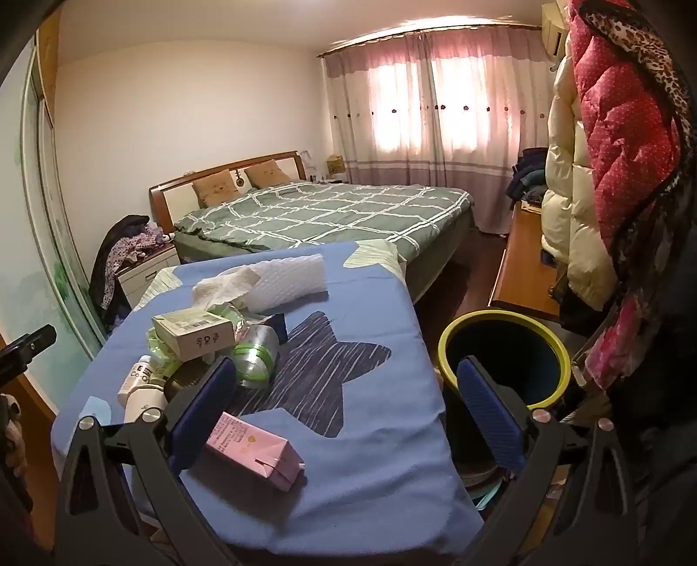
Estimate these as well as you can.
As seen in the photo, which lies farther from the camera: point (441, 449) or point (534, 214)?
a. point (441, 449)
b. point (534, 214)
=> b
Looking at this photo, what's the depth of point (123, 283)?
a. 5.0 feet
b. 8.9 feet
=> a
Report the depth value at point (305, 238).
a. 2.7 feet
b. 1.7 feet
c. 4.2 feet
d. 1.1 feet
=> c
